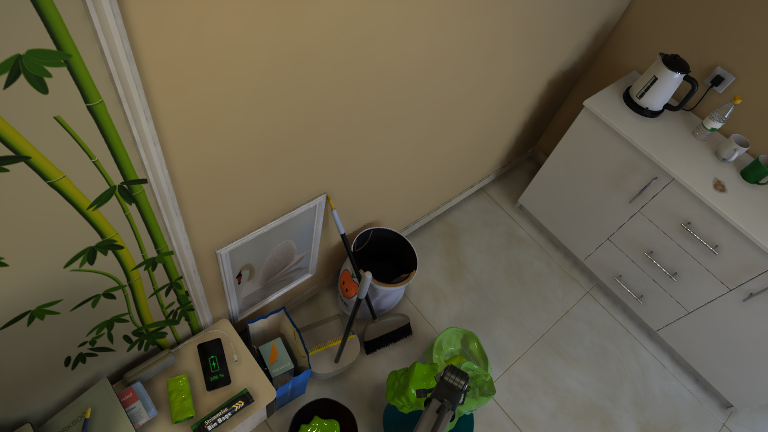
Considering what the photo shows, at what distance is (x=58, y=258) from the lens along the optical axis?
960mm

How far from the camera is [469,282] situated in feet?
7.672

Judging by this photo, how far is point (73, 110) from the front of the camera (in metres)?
0.749

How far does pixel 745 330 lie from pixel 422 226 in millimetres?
1445

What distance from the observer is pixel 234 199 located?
1.216 meters

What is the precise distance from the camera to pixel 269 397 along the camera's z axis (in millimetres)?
1545

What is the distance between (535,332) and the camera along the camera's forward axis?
2252 millimetres

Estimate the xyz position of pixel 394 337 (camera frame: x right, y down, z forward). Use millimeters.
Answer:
(46, 531, 2075)

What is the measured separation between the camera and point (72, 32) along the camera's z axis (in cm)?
66.3

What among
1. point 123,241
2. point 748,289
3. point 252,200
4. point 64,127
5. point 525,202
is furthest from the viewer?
point 525,202

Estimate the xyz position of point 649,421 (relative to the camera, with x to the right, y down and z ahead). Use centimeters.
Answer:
(118.1, 91.4, 211.1)

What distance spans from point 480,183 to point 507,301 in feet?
2.219

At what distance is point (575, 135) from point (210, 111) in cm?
169.9

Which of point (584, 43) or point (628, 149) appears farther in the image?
point (584, 43)

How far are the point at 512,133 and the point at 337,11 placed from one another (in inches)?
62.53

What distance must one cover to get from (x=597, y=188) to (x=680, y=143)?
0.369 meters

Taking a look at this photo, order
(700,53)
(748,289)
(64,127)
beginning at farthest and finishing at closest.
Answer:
(700,53)
(748,289)
(64,127)

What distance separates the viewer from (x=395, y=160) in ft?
5.548

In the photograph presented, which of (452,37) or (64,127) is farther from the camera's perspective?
(452,37)

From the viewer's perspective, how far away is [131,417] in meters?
1.367

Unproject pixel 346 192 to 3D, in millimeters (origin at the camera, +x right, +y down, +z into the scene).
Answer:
(-128, -80, 1619)

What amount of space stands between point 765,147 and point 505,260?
1184mm

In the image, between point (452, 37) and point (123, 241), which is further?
point (452, 37)
